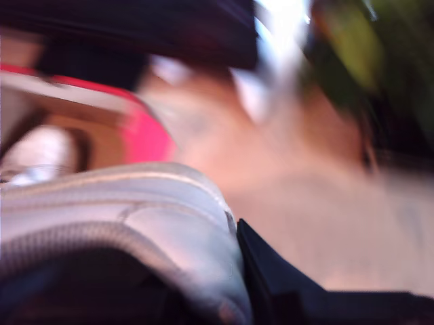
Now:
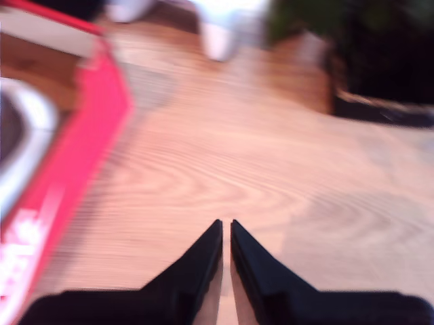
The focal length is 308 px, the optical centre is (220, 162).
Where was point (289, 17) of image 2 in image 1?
[321, 74]
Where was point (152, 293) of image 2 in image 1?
on the gripper
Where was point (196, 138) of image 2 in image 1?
[236, 190]
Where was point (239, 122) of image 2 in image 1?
[274, 174]
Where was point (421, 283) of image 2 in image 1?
out of view
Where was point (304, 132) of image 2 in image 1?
[335, 183]
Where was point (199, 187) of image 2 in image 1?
hidden
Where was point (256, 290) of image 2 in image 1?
on the gripper
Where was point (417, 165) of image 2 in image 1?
out of view
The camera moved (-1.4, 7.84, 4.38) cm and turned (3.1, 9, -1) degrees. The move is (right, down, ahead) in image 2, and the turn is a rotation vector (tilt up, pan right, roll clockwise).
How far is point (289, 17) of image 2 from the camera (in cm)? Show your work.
Match in image 1: (321, 74)
Lens distortion: small
Without the rotation = (321, 74) rotated by (-3.1, -9, 1) degrees = (270, 96)
Shift in y = 96 - 17 = 79 px
Pixels from centre = 96 - 162 = -66 px
Depth = (focal length * move down - pixels from centre * move ahead) / shift = (308 * 7.84 - (-66) * 4.38) / 79 = (2414.72 - (-289.08)) / 79 = 2703.8 / 79 = 34.2 cm
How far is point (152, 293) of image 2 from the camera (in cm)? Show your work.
Match in image 1: it moves with the camera, so can't triangulate
Depth by eye: about 5.7 cm
